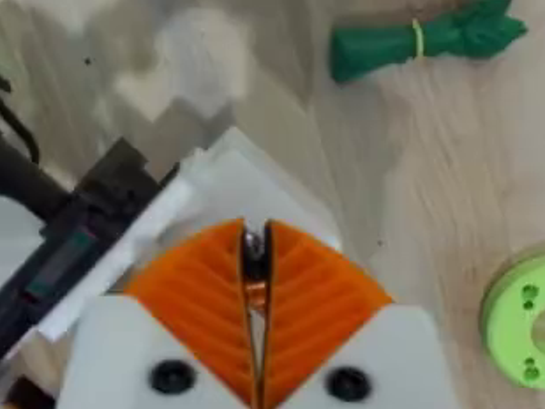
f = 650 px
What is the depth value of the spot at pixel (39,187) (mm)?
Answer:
211mm
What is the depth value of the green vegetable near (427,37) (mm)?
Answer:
346mm
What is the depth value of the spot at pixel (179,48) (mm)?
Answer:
368mm
